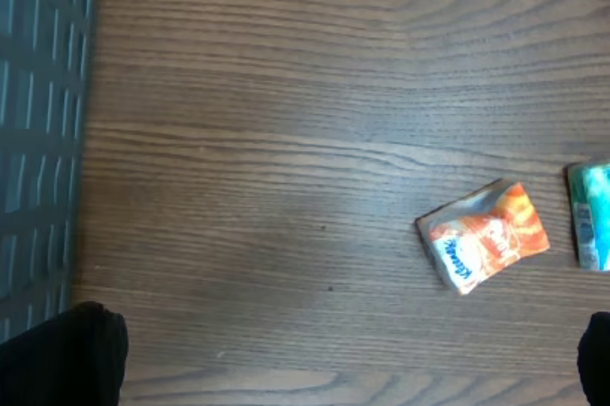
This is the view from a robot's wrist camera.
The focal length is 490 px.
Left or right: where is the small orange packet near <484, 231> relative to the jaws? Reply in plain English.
To reach the small orange packet near <484, 231>, the hand has to go right.
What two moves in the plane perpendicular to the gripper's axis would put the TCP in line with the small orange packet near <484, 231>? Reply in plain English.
To line the gripper up with the small orange packet near <484, 231> in its own frame, it should move 8.9 centimeters to the right and 10.9 centimeters down.
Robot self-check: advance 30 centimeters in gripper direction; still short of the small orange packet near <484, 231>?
no
